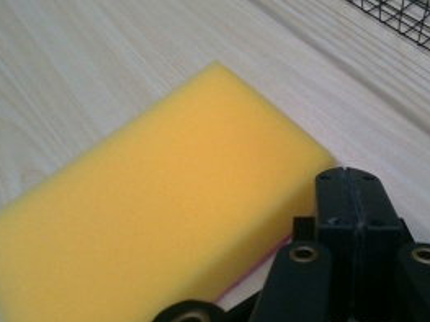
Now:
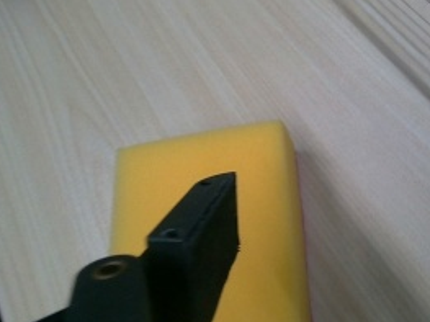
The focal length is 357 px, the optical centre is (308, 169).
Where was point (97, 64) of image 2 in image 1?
[8, 45]
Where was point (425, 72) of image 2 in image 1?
[303, 23]
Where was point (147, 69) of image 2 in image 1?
[58, 44]
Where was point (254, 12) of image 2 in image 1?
out of view
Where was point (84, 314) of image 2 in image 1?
on the gripper
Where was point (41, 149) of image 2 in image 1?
out of view
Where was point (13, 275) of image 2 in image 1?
out of view
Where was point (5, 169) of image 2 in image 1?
out of view
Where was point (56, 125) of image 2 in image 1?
out of view
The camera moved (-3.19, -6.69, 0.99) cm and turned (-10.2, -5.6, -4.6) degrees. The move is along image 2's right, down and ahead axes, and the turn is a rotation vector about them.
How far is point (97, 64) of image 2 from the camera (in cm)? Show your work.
Same point in image 1: (8, 45)
Lens distortion: small
Corrected for the turn = (8, 45) rotated by (10.2, 5.6, 4.6) degrees = (54, -42)
Disparity in y = -42 − 64 = -106 px
Pixels from centre = -42 − 169 = -211 px
Depth = (focal length × move down − pixels from centre × move ahead) / disparity = (357 × (-6.69) − (-211) × 0.99) / (-106) = (-2388.33 − (-208.89)) / (-106) = -2179.44 / (-106) = 20.6 cm
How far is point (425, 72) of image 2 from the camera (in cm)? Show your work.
Same point in image 1: (303, 23)
Lens distortion: small
Corrected for the turn = (303, 23) rotated by (10.2, 5.6, 4.6) degrees = (355, -57)
Disparity in y = -57 − 72 = -129 px
Pixels from centre = -57 − 169 = -226 px
Depth = (focal length × move down − pixels from centre × move ahead) / disparity = (357 × (-6.69) − (-226) × 0.99) / (-129) = (-2388.33 − (-223.74)) / (-129) = -2164.59 / (-129) = 16.8 cm
